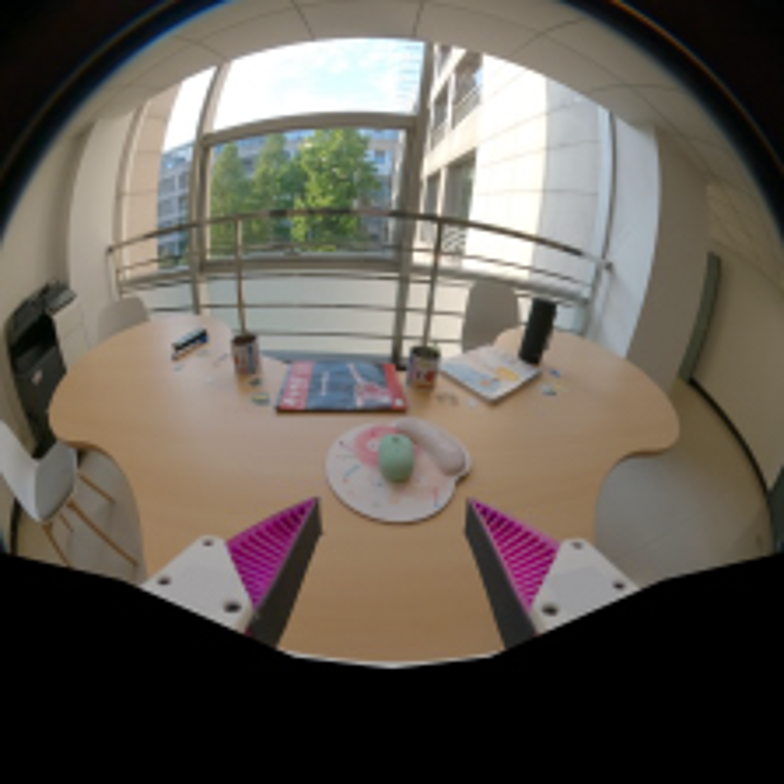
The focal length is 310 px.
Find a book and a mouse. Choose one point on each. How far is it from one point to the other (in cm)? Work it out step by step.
Book: pixel (306, 386), depth ~ 68.5 cm
Mouse: pixel (397, 449), depth ~ 49.0 cm
Offset across the image ~ 23.1 cm
Depth offset = 68.5 - 49.0 = 19.5 cm
Straight-line distance = sqrt(offset across the image**2 + depth offset**2) = sqrt(23.1**2 + 19.5**2) = 30.2 cm
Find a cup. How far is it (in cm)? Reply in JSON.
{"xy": [243, 348], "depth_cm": 67.3}
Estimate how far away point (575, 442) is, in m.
0.60
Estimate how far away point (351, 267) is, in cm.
192.8
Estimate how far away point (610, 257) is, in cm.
174.8
